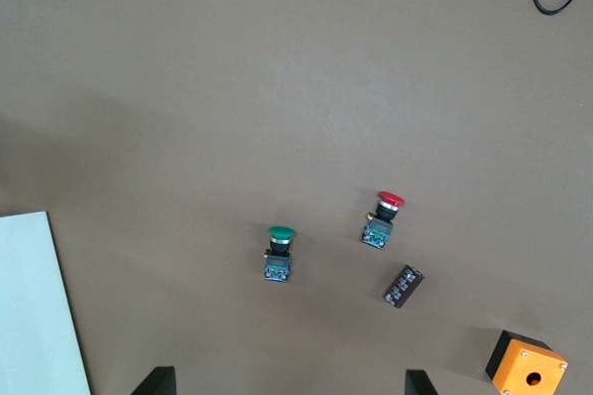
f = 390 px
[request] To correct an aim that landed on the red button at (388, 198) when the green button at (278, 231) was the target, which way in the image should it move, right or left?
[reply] left
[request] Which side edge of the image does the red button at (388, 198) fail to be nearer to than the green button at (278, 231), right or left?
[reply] left
